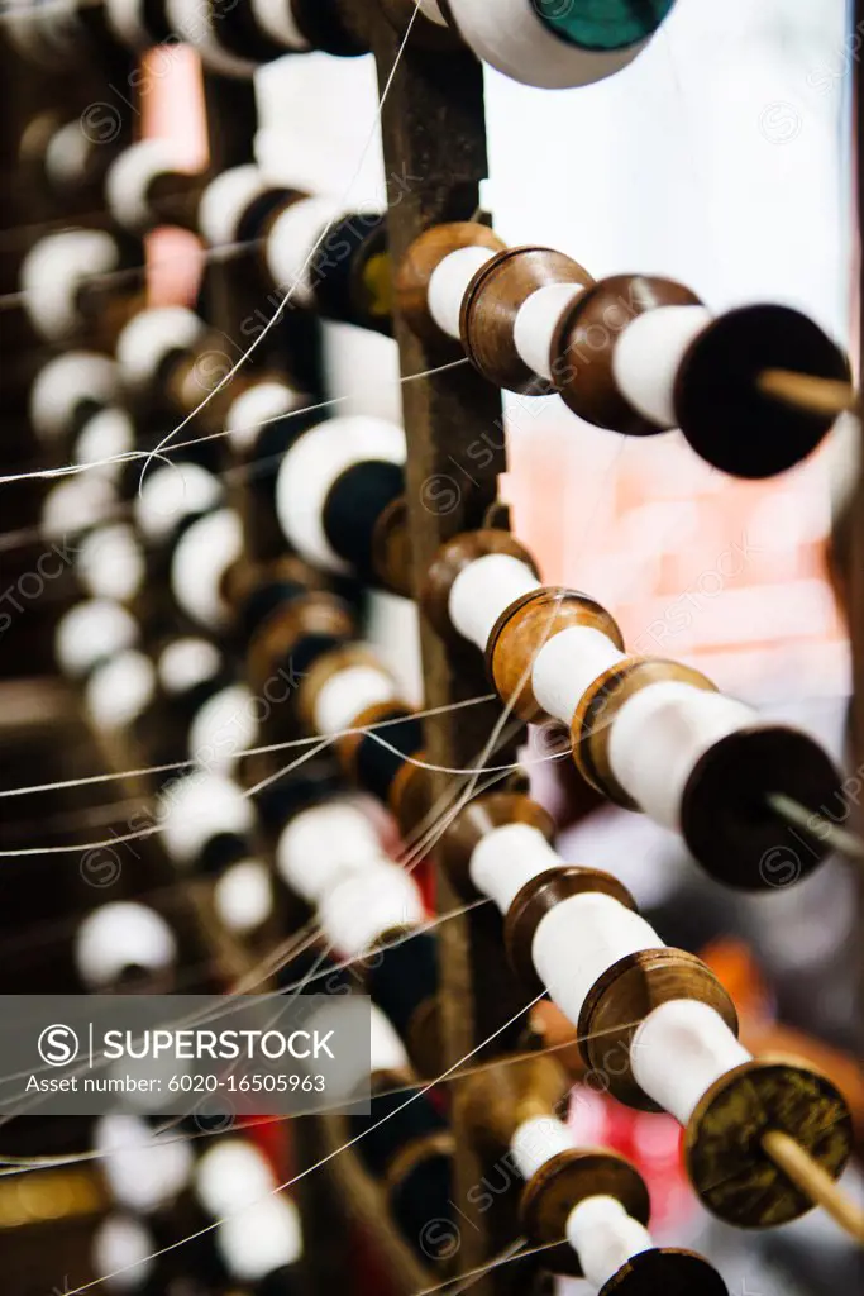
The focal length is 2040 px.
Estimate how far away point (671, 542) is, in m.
0.998
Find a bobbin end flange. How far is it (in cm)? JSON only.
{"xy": [739, 396], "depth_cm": 52.6}
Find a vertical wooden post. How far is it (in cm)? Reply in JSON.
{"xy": [442, 511], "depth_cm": 70.7}
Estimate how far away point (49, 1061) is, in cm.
76.5
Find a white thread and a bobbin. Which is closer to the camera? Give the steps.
White thread: at (321, 473), depth ~ 80.2 cm
Bobbin: at (746, 1129), depth ~ 55.4 cm
Depths: 55.4 < 80.2
Closer: bobbin
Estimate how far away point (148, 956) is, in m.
1.089
